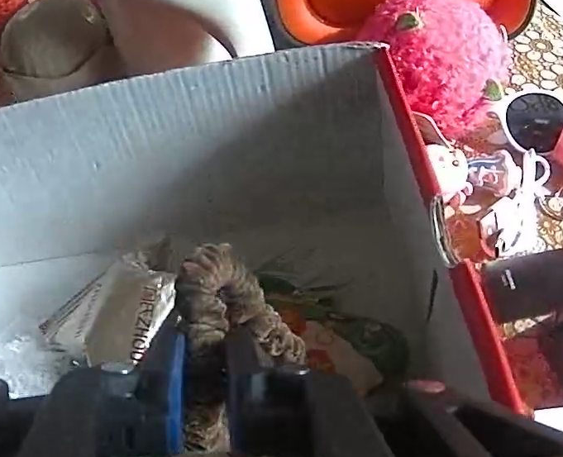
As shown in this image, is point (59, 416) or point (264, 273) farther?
point (264, 273)

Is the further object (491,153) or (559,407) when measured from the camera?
(491,153)

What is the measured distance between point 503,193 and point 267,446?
26.8 cm

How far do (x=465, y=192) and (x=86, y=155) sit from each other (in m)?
0.203

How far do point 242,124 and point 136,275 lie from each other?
8.7 cm

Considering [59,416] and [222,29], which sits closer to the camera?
[59,416]

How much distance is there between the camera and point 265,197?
325 millimetres

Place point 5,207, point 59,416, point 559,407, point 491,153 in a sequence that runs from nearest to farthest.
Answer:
1. point 59,416
2. point 559,407
3. point 5,207
4. point 491,153

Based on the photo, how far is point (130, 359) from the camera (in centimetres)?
25.4

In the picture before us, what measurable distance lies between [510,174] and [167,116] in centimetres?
19.0

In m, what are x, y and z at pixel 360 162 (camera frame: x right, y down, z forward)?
(0.040, -0.033, 0.312)

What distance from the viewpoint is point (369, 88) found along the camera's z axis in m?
0.279

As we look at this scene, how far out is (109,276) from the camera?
282 mm

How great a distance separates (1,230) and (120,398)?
0.269 meters

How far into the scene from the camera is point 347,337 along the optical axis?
250mm

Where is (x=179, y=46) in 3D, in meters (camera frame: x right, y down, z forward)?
(-0.060, -0.109, 0.355)

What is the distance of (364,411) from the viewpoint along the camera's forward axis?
83 millimetres

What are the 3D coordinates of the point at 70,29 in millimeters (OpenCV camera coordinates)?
(-143, -137, 390)

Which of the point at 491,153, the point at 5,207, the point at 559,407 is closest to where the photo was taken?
the point at 559,407

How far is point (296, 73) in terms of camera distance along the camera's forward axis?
271mm

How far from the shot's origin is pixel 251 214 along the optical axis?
0.333 meters

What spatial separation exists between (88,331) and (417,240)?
0.149 metres

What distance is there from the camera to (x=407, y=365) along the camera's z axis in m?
0.262
